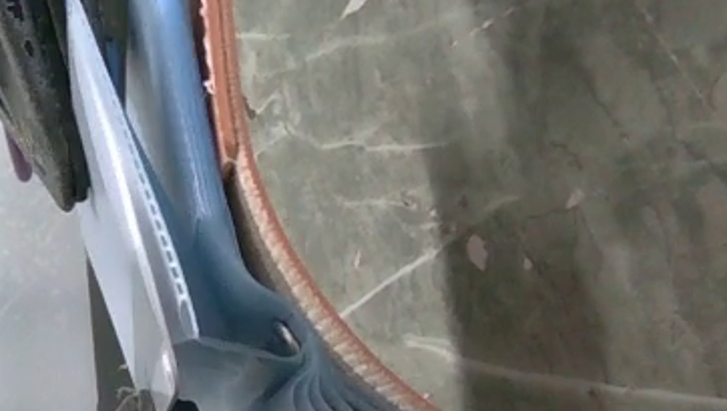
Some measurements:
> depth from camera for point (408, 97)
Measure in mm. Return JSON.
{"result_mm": 233}
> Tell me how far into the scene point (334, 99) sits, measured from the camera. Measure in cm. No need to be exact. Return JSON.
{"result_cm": 26}
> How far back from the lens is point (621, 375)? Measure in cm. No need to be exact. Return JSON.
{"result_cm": 17}
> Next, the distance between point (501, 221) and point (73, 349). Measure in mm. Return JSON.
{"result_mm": 313}
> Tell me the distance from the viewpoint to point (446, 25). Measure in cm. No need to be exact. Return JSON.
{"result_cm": 22}
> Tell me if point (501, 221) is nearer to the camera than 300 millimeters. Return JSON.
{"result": true}
